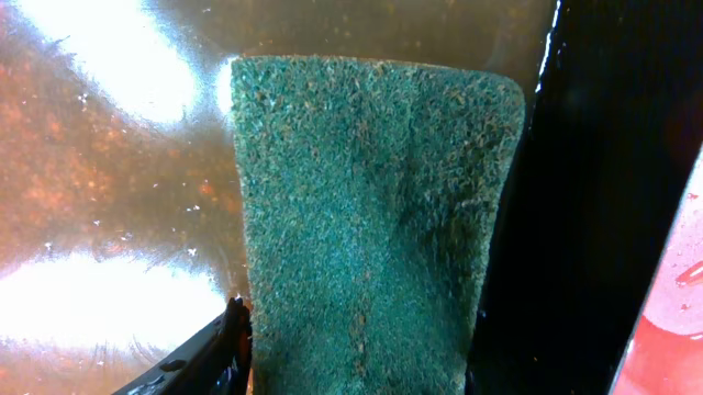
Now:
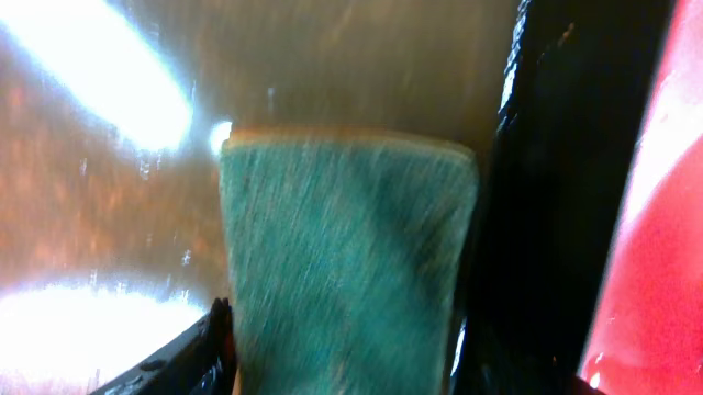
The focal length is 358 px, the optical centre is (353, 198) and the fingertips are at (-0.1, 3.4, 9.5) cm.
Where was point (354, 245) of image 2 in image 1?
[380, 181]
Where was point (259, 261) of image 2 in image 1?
[274, 196]
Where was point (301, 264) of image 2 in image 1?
[321, 202]
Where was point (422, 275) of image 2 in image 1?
[458, 214]
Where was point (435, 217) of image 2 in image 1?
[476, 146]
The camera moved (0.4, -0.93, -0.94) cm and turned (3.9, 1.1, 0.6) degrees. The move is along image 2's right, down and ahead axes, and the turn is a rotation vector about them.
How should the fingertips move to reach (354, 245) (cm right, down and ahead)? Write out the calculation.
Same point in image 1: (380, 181)
Lens distortion: small
Corrected for the turn = (380, 181) rotated by (-3.9, -1.1, -0.6) degrees = (373, 205)
Shift in y = 205 - 245 = -40 px
Pixels from centre = 205 - 198 = 7 px
Depth = (focal length × move down - pixels from centre × move ahead) / shift = (358 × (-0.93) - 7 × (-0.94)) / (-40) = (-332.94 - (-6.58)) / (-40) = -326.36 / (-40) = 8.2 cm
Right of the camera = (x - centre x) × depth / focal length = (354 - 353) × 8.2 / 358 = 0.0 cm
Down from the camera = (y - centre y) × depth / focal length = (245 - 198) × 8.2 / 358 = 1.1 cm
From the fingertips = (right, down, depth) - fingertips = (0.0, 1.1, 8.2) - (-0.1, 3.4, 9.5) = (0.1, -2.3, -1.3) cm
Between the fingers? no
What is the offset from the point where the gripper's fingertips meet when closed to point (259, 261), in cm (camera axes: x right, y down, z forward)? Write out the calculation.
Same point in image 1: (274, 196)
Lens distortion: small
Corrected for the turn = (274, 196) rotated by (-3.9, -1.1, -0.6) degrees = (267, 221)
Shift in y = 221 - 261 = -40 px
Pixels from centre = 221 - 198 = 23 px
Depth = (focal length × move down - pixels from centre × move ahead) / shift = (358 × (-0.93) - 23 × (-0.94)) / (-40) = (-332.94 - (-21.62)) / (-40) = -311.32 / (-40) = 7.8 cm
Right of the camera = (x - centre x) × depth / focal length = (259 - 353) × 7.8 / 358 = -2.0 cm
Down from the camera = (y - centre y) × depth / focal length = (261 - 198) × 7.8 / 358 = 1.4 cm
From the fingertips = (right, down, depth) - fingertips = (-2.0, 1.4, 7.8) - (-0.1, 3.4, 9.5) = (-1.9, -2.0, -1.7) cm
Between the fingers? no
